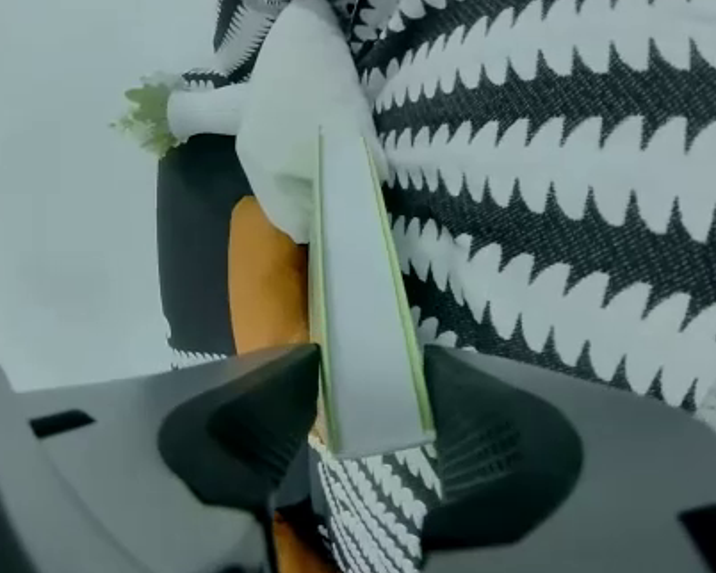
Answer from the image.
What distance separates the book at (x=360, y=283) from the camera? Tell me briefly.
Maybe 11.2 cm.
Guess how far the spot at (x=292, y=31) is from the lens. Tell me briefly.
Estimated at 15.7 cm.
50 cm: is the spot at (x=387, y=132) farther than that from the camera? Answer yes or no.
no
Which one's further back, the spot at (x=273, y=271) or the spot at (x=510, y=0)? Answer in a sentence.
The spot at (x=273, y=271) is the more distant one.
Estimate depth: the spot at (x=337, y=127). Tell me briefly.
Looks like 16.6 cm.
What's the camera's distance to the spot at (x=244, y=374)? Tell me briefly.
7.3 cm, roughly.
